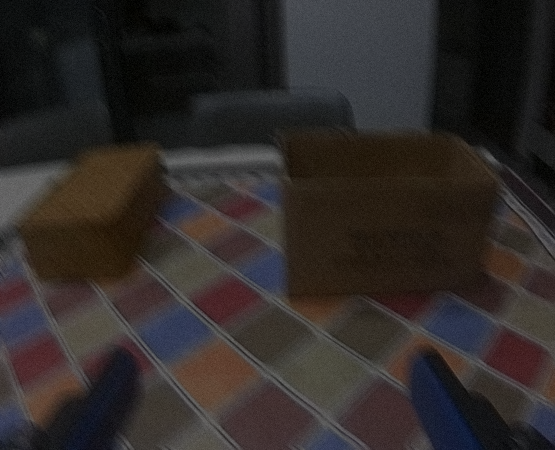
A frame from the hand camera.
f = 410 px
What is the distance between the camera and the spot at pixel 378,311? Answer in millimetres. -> 440 mm.
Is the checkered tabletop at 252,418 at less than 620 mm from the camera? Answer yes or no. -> Yes.
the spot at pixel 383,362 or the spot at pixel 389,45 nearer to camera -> The spot at pixel 383,362.
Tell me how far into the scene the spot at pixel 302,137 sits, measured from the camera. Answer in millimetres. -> 504 mm.
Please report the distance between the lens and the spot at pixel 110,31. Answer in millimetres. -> 1495 mm.
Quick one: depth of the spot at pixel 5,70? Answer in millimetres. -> 1579 mm.
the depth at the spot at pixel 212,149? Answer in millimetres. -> 905 mm.
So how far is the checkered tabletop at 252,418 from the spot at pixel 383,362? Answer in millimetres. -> 140 mm.
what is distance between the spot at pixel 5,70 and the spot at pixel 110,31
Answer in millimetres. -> 641 mm.
